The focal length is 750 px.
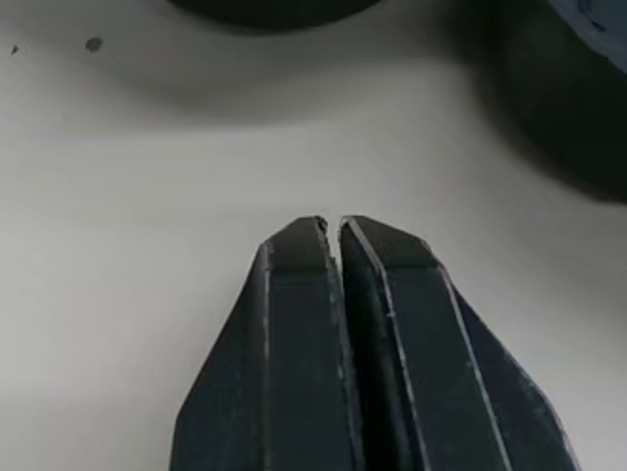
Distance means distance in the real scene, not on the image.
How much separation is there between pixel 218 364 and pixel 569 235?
0.216 ft

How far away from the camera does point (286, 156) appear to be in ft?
0.386

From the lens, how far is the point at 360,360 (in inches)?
2.73

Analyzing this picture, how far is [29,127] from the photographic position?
0.122 meters

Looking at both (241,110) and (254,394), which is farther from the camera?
(241,110)

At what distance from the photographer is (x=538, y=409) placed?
0.063 meters

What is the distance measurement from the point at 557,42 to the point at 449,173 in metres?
0.027

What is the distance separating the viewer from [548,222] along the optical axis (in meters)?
0.113

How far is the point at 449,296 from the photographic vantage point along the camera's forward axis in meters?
0.070

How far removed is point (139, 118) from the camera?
12.1 centimetres

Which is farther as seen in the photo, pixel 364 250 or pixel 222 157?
pixel 222 157

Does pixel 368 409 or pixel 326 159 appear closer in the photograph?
pixel 368 409

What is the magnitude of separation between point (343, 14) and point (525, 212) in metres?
0.045

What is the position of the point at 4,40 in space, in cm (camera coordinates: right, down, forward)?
(-5.4, -3.4, 12.8)

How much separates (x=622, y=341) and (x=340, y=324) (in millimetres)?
56

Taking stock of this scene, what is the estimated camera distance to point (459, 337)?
6.6cm

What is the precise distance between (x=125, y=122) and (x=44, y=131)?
0.045ft

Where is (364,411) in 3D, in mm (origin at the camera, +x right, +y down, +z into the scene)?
(5, 16, 69)

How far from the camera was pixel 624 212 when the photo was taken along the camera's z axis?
0.114 m

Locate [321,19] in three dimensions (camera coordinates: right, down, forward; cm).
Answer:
(0.1, -3.7, 12.5)
